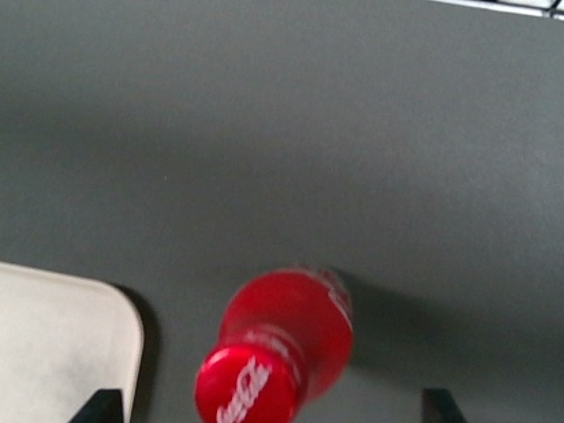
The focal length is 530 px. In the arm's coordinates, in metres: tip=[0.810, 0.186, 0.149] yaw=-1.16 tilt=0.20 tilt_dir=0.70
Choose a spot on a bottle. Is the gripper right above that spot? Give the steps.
Bottle: at (283, 349)
Where the gripper would land: (266, 401)
Gap right in the picture: about 0.008 m
Gap up in the picture: about 0.019 m
Picture right, in the arm's axes = (cos(yaw), sin(yaw)) = (cos(-1.16), sin(-1.16)) = (0.399, -0.917)
Picture up, in the arm's axes = (-sin(yaw), cos(yaw)) = (0.917, 0.399)
Move = gap right * picture right + gap up * picture up = 0.008 * (0.399, -0.917) + 0.019 * (0.917, 0.399) = (0.021, 0.000) m
Target = tip + move = (0.810, 0.186) + (0.021, 0.000) = (0.831, 0.186) m
Length of the move = sqrt(0.021^2 + 0.000^2) = 0.021 m
Lined up (within 0.02 m)? 0.021 >= 0.02, so no
